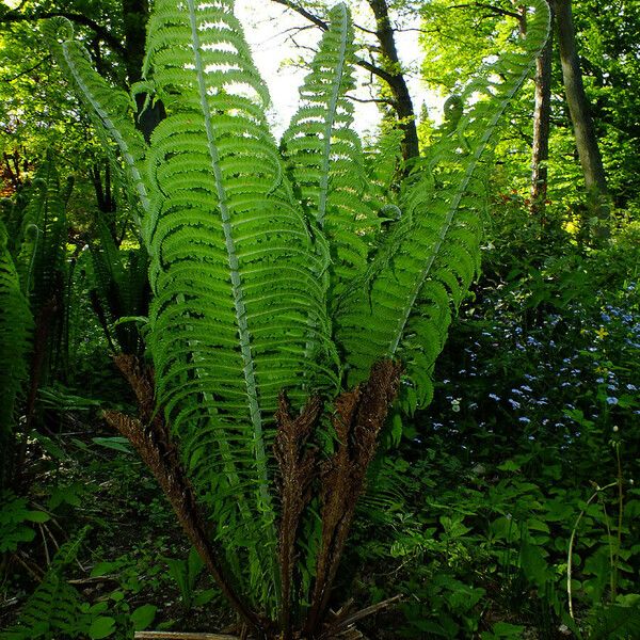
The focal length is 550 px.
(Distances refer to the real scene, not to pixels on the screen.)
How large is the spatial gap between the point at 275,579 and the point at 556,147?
52.2ft

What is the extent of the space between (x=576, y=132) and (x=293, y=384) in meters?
7.82

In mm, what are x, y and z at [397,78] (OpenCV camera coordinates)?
(1374, -4294, 9766)

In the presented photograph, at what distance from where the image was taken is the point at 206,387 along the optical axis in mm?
1035

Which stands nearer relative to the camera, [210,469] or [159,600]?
[210,469]

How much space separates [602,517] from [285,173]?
139 centimetres

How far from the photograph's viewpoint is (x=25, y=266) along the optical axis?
183 cm

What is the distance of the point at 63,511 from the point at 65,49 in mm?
1288

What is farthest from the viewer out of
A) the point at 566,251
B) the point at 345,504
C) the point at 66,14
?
the point at 66,14

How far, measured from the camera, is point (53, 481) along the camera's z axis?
1.88 metres

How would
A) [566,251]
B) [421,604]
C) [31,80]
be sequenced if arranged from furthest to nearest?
1. [31,80]
2. [566,251]
3. [421,604]

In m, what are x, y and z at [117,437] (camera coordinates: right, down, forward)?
(-0.75, 0.44, 2.04)

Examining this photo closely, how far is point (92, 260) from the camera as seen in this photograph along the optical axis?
9.00ft

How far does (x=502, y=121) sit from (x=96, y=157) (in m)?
7.32

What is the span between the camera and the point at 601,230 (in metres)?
5.40

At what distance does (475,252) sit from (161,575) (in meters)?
1.15

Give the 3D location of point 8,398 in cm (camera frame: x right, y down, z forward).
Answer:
(-83, 21, 146)

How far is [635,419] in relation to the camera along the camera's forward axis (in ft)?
7.93

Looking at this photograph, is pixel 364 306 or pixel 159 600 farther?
pixel 159 600

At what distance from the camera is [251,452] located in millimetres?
1155

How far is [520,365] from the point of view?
293 cm

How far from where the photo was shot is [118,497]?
6.31 feet

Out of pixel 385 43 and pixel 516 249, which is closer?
pixel 516 249
